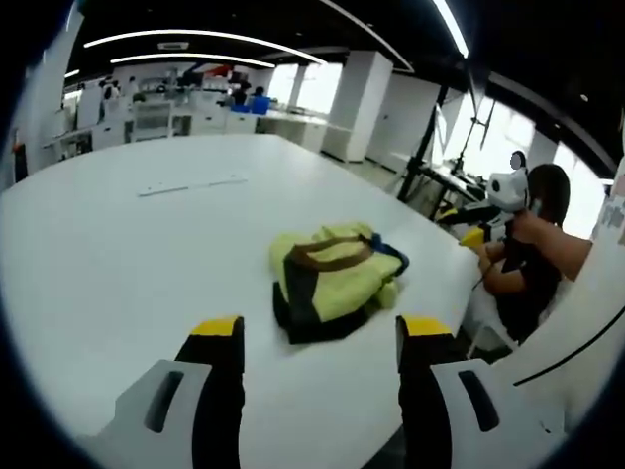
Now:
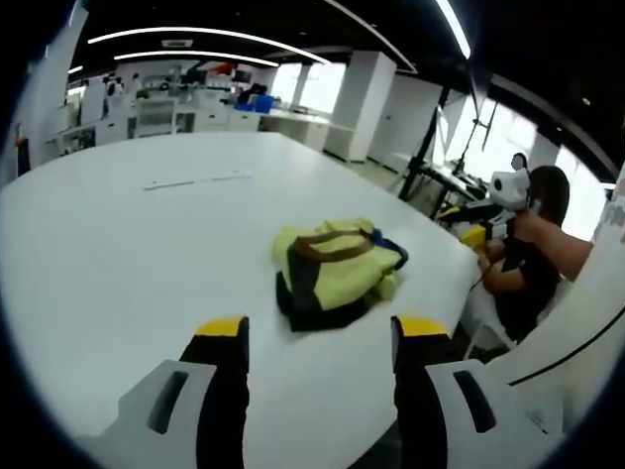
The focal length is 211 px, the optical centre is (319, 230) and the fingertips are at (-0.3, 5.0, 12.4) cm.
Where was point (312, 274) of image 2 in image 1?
[310, 284]
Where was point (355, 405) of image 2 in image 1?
[355, 414]
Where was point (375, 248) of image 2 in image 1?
[375, 254]
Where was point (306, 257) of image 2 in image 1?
[303, 266]
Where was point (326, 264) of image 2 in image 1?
[324, 273]
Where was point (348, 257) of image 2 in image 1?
[346, 266]
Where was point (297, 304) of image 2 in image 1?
[294, 316]
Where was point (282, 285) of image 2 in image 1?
[279, 295]
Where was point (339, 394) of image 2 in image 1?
[339, 405]
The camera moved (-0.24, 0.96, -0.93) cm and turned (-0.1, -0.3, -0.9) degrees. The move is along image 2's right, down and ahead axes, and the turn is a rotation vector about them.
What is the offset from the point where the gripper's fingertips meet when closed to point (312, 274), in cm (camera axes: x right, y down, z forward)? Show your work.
In image 1: (310, 284)
Lens distortion: small
Corrected for the turn = (310, 284) rotated by (0.1, 0.3, 0.9) degrees = (310, 283)
Parallax in y = 283 - 274 = 9 px, too small to triangulate
Depth by eye: about 26.3 cm
Right of the camera = (x - centre x) * depth / focal length = (312 - 319) * 26.3 / 211 = -0.9 cm
Down from the camera = (y - centre y) * depth / focal length = (274 - 230) * 26.3 / 211 = 5.5 cm
From the fingertips = (right, down, depth) - fingertips = (-0.9, 5.5, 26.3) - (-0.3, 5.0, 12.4) = (-0.6, 0.5, 13.9) cm
Between the fingers? no
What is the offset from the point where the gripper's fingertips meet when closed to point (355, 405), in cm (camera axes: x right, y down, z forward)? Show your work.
In image 1: (355, 414)
Lens distortion: too large to triangulate
Depth by eye: about 15.5 cm
Right of the camera: about 3.6 cm
Down from the camera: about 17.5 cm
From the fingertips = (right, down, depth) - fingertips = (3.6, 17.5, 15.5) - (-0.3, 5.0, 12.4) = (3.9, 12.5, 3.1) cm
Between the fingers? no
